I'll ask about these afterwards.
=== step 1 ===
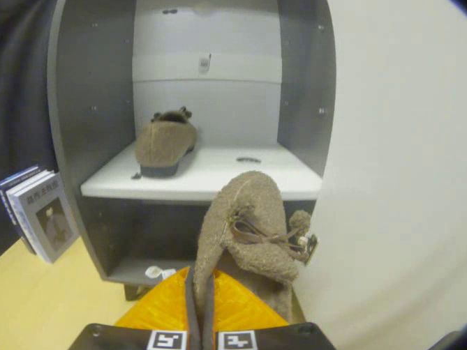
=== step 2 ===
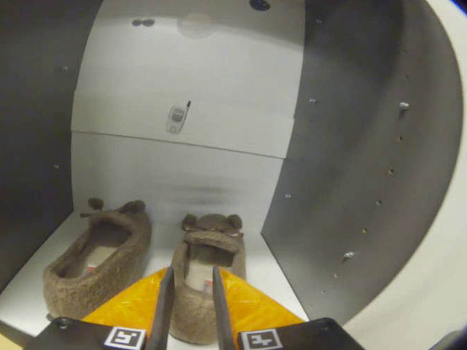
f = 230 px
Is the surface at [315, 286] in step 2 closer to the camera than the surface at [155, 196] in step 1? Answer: Yes
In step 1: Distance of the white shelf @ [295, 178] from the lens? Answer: ~0.323 m
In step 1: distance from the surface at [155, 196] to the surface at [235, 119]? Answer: ~0.300 m
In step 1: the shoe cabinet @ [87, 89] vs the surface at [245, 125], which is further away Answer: The surface at [245, 125]
